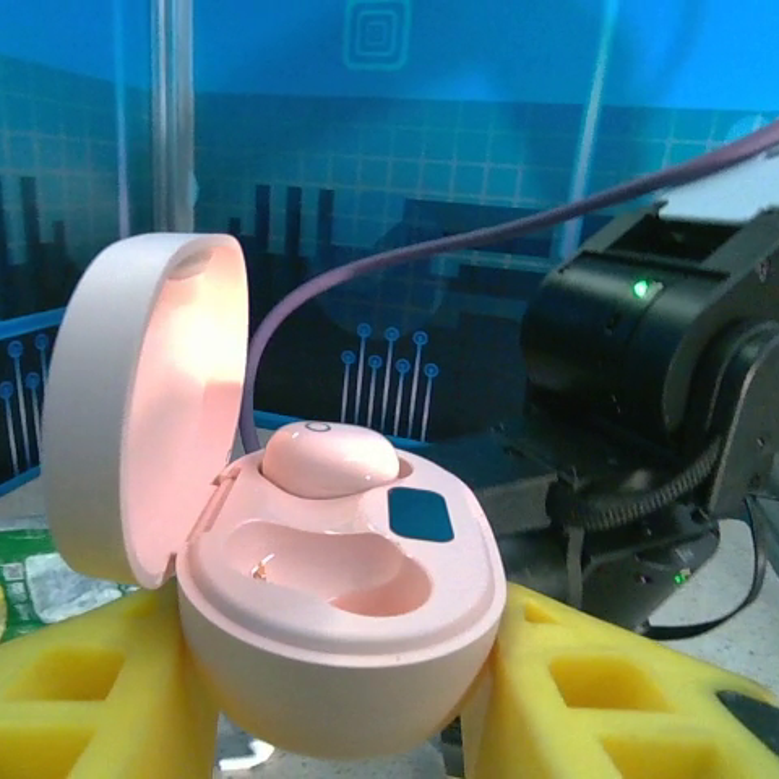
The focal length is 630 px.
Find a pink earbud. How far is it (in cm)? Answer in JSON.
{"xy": [328, 460], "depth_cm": 9.0}
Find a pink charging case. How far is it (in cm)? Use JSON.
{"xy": [331, 615], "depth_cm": 6.2}
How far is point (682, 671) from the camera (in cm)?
6.3
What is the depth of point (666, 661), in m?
0.065
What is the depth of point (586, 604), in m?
0.219
